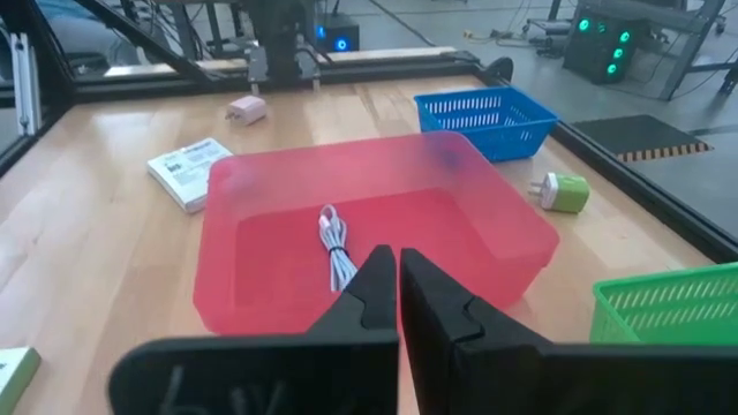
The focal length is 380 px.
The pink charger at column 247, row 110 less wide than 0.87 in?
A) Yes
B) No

B

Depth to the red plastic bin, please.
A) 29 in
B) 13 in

B

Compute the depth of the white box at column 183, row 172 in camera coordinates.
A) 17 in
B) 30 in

A

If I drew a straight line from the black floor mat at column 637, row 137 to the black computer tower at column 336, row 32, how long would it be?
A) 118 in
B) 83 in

B

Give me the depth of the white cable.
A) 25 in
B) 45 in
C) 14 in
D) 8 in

C

